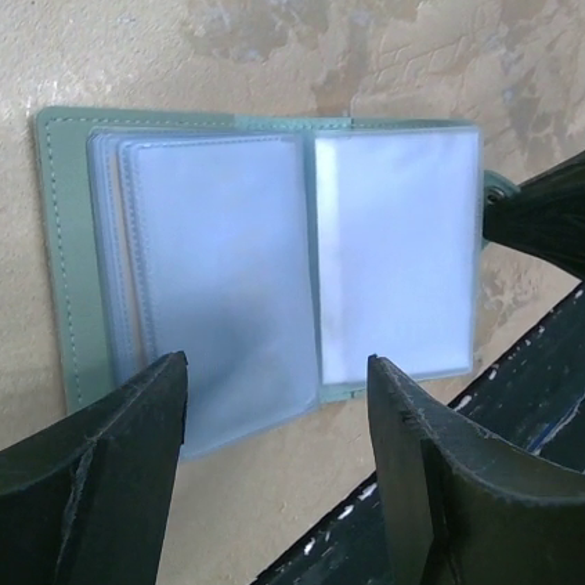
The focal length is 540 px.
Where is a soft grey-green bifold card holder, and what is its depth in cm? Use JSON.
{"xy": [282, 249], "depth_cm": 17.2}
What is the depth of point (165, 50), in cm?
15.6
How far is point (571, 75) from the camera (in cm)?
29.0
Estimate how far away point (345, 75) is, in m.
0.197
